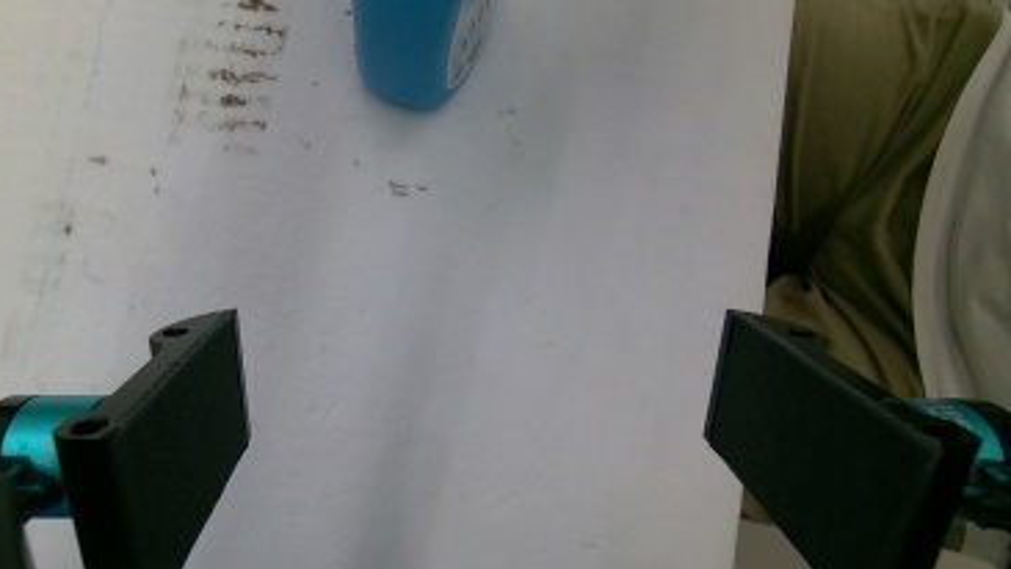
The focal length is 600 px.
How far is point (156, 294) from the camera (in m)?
0.245
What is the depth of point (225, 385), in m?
0.096
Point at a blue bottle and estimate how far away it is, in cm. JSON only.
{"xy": [418, 34], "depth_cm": 20.5}
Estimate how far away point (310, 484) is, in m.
0.240
